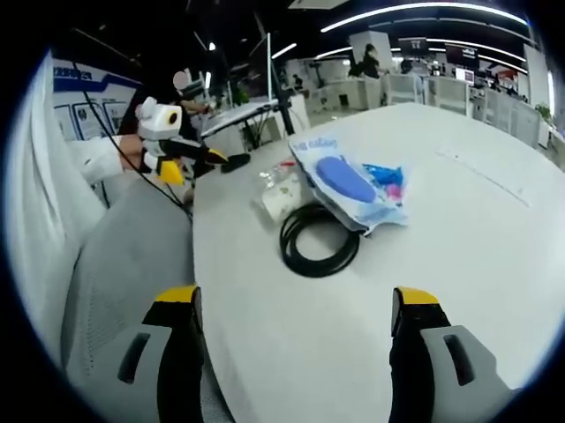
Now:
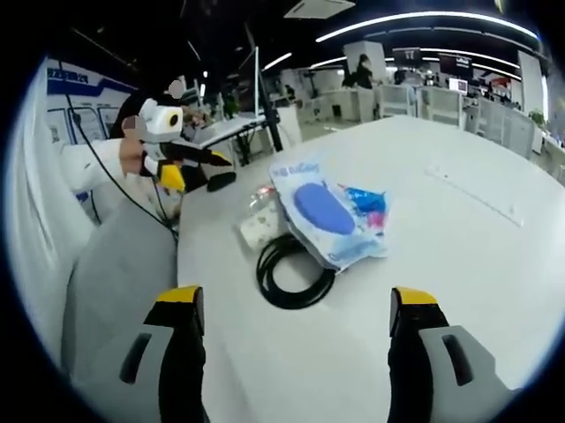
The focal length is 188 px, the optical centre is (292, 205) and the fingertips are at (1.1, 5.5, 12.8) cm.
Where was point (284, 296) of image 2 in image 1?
[308, 264]
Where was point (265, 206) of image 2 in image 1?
[286, 178]
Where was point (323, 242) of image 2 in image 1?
[349, 206]
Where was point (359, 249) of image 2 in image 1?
[383, 213]
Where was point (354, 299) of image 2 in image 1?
[379, 264]
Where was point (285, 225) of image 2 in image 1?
[310, 192]
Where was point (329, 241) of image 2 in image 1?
[354, 206]
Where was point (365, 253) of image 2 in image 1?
[388, 217]
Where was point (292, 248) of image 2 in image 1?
[315, 218]
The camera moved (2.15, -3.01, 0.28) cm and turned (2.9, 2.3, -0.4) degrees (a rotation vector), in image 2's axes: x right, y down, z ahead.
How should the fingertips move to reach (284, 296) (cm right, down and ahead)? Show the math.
In image 1: (308, 264)
Lens distortion: too large to triangulate
Estimated depth ≈ 21.2 cm
Right of the camera ≈ -0.9 cm
Down from the camera ≈ 11.2 cm
Offset = (right, down, depth) - fingertips = (-0.9, 11.2, 21.2) - (1.1, 5.5, 12.8) = (-2.0, 5.7, 8.4) cm
Between the fingers? no
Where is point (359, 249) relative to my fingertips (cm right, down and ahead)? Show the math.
In image 1: (383, 213)
Lens distortion: too large to triangulate
Estimated depth ≈ 20.3 cm
Right of the camera ≈ 7.7 cm
Down from the camera ≈ 5.0 cm
Offset = (right, down, depth) - fingertips = (7.7, 5.0, 20.3) - (1.1, 5.5, 12.8) = (6.6, -0.5, 7.5) cm
Between the fingers? no
